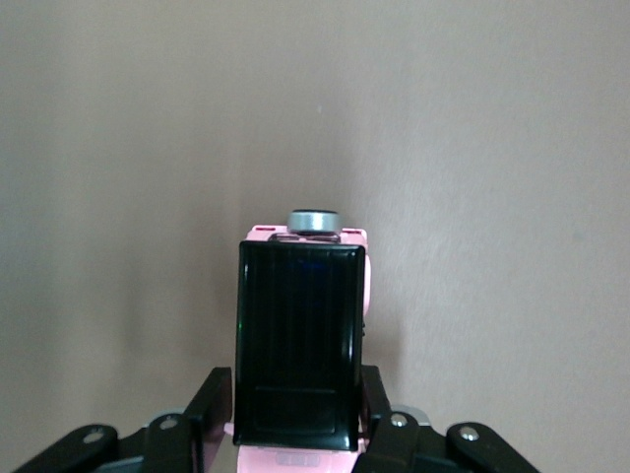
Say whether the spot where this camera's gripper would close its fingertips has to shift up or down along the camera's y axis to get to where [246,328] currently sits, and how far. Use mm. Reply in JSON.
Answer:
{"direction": "up", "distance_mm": 35}

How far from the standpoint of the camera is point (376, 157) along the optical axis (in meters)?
0.172

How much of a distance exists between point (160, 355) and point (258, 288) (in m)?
0.089

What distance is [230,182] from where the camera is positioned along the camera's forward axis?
17.4cm

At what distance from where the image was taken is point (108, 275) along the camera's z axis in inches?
6.98

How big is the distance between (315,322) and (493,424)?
11.2 centimetres

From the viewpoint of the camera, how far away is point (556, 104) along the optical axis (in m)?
0.168

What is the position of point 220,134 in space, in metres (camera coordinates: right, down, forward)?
(-0.045, -0.049, 0.174)

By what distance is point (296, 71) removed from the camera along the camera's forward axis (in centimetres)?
17.3

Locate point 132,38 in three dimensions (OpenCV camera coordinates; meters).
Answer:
(-0.086, -0.094, 0.175)

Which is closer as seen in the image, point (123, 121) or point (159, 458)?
point (159, 458)

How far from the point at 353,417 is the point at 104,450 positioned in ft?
0.234

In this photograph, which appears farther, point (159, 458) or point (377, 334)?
point (377, 334)

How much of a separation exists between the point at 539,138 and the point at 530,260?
0.054 m

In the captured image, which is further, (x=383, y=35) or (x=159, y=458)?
(x=383, y=35)

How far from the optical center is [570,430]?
169 millimetres

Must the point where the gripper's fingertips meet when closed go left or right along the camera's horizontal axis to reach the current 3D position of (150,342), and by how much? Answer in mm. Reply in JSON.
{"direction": "left", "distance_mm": 68}

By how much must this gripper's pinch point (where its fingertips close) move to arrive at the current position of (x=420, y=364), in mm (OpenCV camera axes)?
(57, -7, 8)

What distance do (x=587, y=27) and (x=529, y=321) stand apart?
0.132 meters

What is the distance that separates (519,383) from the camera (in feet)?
0.558

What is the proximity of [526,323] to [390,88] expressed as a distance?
122 millimetres

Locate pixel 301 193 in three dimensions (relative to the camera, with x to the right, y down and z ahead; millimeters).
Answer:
(-7, -21, 173)

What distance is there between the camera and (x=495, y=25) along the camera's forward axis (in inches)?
6.63

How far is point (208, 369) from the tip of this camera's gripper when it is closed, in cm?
4.2

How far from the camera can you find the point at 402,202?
17.1cm
